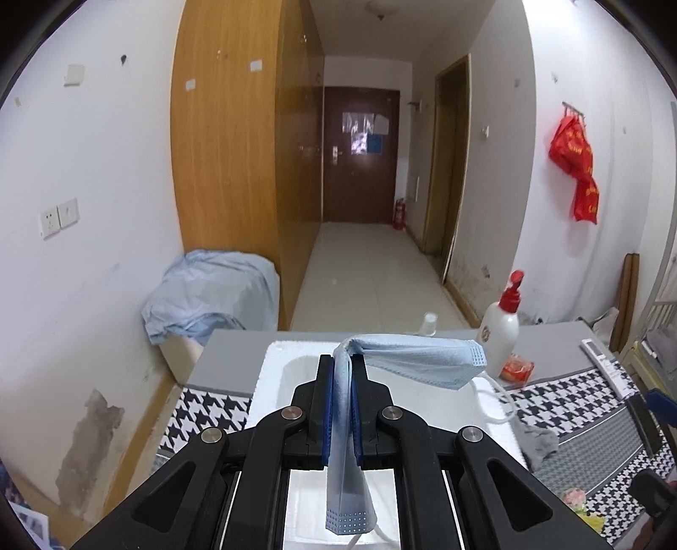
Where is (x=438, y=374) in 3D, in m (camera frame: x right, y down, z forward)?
(0.053, 0.043, 0.129)

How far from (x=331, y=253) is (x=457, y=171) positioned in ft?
5.026

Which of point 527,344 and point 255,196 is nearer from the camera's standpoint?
point 527,344

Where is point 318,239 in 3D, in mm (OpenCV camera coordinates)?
(-269, -672, 3127)

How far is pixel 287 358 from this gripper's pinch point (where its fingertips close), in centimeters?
8.4

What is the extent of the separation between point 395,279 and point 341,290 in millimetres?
526

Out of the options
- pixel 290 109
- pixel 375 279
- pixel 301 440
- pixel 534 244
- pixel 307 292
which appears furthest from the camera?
pixel 375 279

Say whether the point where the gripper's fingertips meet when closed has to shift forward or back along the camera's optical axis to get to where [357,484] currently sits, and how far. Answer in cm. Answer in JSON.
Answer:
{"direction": "back", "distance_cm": 4.9}

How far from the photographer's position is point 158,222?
3.386 feet

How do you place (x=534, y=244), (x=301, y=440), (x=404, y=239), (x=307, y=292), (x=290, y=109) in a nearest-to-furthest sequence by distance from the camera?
(x=301, y=440) < (x=534, y=244) < (x=290, y=109) < (x=307, y=292) < (x=404, y=239)

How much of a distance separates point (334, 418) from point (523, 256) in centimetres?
150.4

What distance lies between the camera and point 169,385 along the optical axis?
1119 millimetres

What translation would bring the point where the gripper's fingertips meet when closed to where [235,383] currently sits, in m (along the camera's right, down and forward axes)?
(-0.163, 0.103, 0.234)

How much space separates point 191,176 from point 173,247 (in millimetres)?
395

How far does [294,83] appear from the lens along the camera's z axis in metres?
1.220

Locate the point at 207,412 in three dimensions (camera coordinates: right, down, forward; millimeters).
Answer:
(-191, 170, 311)

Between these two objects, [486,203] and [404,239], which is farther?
[404,239]

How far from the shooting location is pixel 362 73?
2621 millimetres

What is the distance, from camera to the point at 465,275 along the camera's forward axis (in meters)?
1.813

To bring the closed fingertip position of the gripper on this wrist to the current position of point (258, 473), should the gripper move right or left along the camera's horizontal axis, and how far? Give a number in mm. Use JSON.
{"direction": "left", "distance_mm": 21}

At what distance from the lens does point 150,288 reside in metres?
1.012

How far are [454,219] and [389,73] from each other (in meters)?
2.494

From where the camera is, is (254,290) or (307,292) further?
(307,292)

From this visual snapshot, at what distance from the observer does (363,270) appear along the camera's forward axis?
242.3 centimetres

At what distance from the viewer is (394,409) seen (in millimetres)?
79

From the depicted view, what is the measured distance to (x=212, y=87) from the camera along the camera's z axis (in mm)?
854

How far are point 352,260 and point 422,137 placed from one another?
174.0 centimetres
